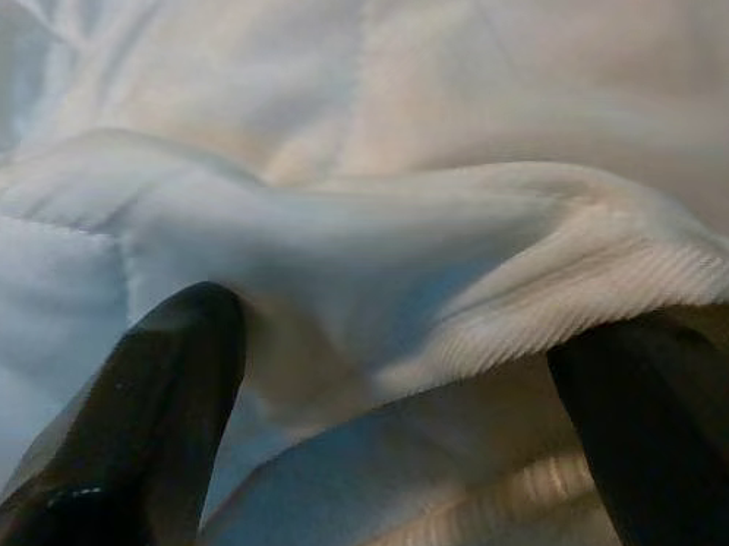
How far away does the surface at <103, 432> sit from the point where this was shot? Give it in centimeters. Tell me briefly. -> Roughly 6.3cm from the viewpoint.
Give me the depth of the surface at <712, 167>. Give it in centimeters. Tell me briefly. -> About 8.7cm.
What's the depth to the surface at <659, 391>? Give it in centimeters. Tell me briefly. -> I'd say 6.9cm.
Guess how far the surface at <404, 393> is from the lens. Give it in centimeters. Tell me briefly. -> Approximately 9.8cm.
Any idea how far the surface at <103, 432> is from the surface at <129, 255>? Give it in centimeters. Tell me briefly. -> It's about 4.1cm.
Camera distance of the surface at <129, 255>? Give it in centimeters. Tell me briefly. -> I'd say 9.7cm.
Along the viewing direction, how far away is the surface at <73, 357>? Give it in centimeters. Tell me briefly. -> Maybe 10.6cm.
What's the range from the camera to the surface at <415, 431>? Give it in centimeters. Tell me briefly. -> Around 12.2cm.
